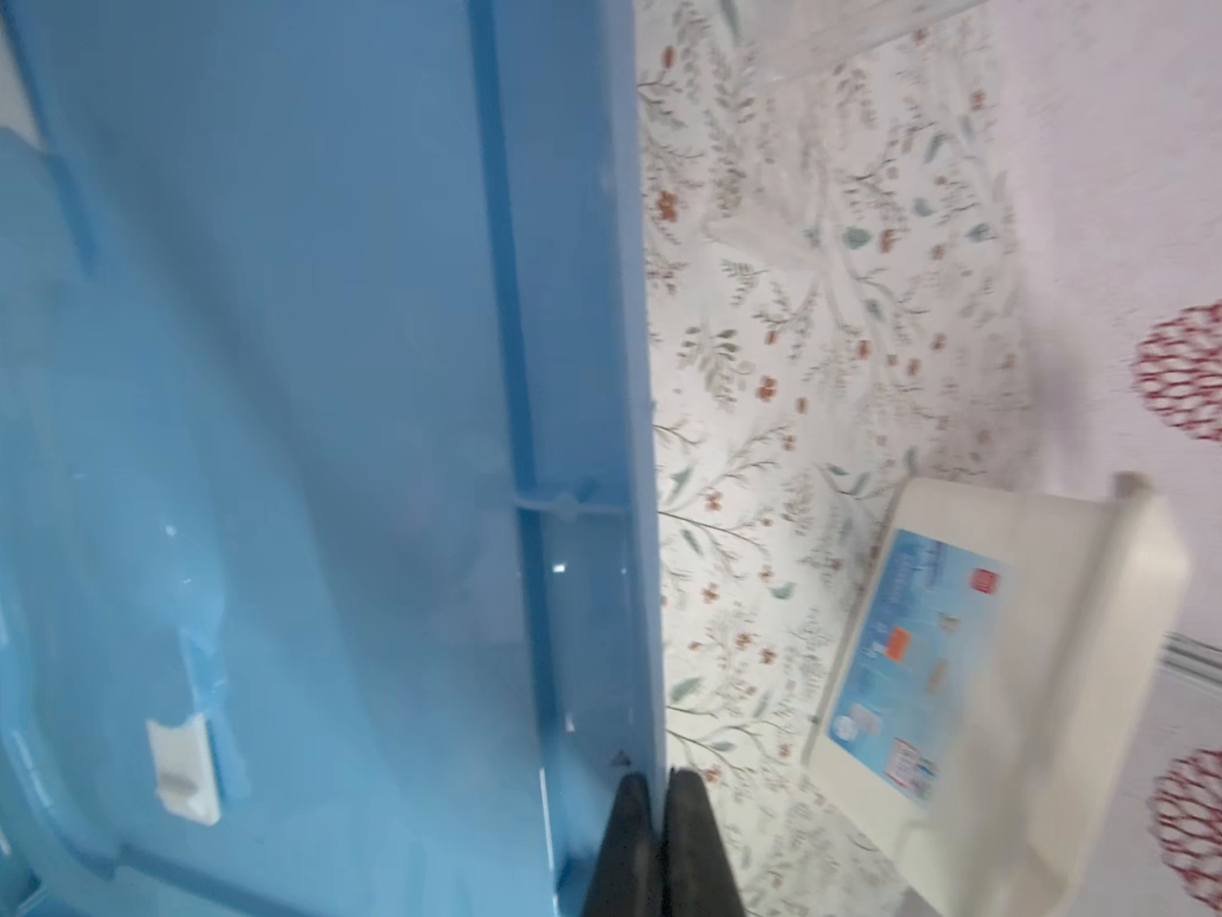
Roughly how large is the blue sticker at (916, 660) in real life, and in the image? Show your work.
True span ≈ 18.1 cm
Edges: (875, 773), (957, 548)
Apparent span = sqrt((957 - 875)^2 + (773 - 548)^2) = 239 px
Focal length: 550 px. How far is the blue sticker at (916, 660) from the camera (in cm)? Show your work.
Depth = focal length * true span / apparent span = 550 * 18.1 / 239 = 41.7 cm
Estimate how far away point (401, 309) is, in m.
0.083
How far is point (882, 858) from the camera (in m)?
0.662
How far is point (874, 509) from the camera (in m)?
0.479
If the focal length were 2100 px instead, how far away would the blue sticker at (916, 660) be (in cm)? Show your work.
Depth = focal length * true span / apparent span = 2100 * 18.1 / 239 = 159.0 cm
